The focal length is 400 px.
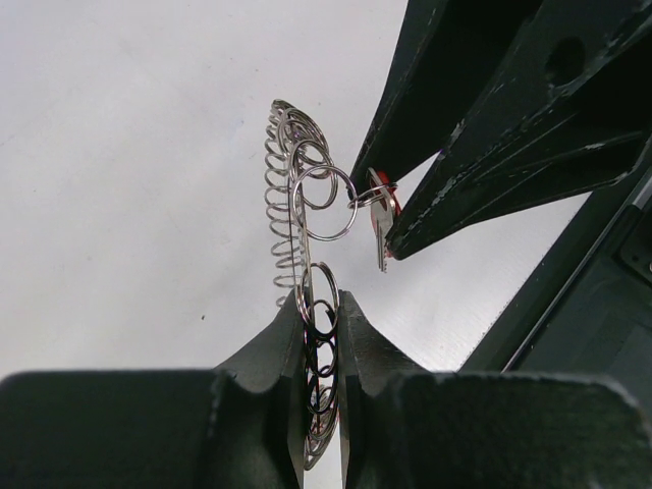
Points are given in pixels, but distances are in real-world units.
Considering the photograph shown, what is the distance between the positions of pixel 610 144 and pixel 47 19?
0.50m

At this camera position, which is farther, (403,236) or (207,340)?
(207,340)

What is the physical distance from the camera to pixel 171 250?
1.158ft

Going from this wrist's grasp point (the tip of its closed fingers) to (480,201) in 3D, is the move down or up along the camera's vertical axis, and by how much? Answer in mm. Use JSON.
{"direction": "up", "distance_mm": 34}

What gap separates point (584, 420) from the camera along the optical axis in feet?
0.10

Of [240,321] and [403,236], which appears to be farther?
[240,321]

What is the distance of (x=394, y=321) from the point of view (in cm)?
35.1

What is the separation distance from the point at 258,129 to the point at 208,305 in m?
0.17

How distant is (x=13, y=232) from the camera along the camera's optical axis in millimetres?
347

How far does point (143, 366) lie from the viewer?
1.082ft

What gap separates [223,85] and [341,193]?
161 mm

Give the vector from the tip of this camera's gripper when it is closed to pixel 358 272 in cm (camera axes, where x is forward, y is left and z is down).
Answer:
(20.9, -2.8, 0.2)

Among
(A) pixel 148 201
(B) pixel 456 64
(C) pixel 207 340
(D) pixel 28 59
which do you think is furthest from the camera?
(D) pixel 28 59

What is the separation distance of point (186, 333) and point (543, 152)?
0.30 metres

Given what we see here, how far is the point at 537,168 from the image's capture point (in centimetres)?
12.1

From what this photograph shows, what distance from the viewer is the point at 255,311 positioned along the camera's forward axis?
34.6 cm

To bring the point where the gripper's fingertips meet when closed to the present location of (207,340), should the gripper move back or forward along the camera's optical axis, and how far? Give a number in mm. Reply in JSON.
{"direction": "forward", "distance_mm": 188}

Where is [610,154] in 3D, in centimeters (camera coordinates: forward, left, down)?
(12.7, -9.1, -3.1)

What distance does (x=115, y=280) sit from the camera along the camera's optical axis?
0.34 m

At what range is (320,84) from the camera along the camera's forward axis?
40.1 centimetres

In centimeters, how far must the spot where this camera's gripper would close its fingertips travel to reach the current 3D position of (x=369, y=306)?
20.9

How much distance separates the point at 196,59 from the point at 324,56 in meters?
0.13

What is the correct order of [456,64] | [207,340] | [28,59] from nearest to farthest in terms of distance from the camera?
[456,64] < [207,340] < [28,59]

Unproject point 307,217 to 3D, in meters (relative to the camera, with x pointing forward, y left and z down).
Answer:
(0.372, 0.020, -0.031)

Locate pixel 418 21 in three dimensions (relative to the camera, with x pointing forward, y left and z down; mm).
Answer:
(119, -27, -69)

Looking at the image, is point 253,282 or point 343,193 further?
point 343,193

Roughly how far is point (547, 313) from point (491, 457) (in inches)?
15.24
